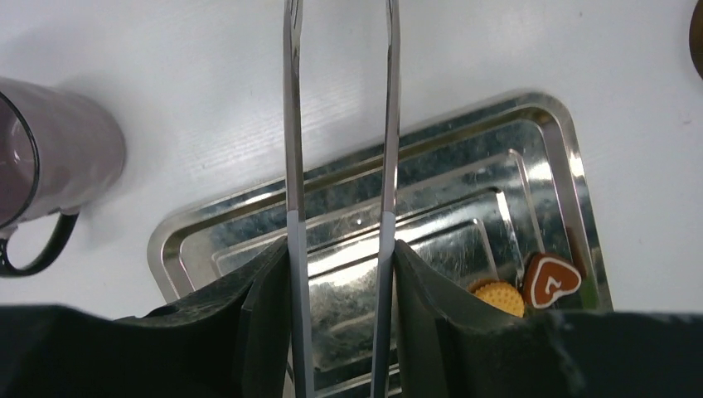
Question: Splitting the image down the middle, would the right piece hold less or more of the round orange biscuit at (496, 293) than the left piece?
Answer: more

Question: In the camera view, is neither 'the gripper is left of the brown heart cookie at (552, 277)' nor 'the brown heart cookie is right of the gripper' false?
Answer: yes

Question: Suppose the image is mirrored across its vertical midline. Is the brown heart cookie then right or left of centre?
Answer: left

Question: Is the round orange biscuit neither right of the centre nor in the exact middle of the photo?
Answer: no

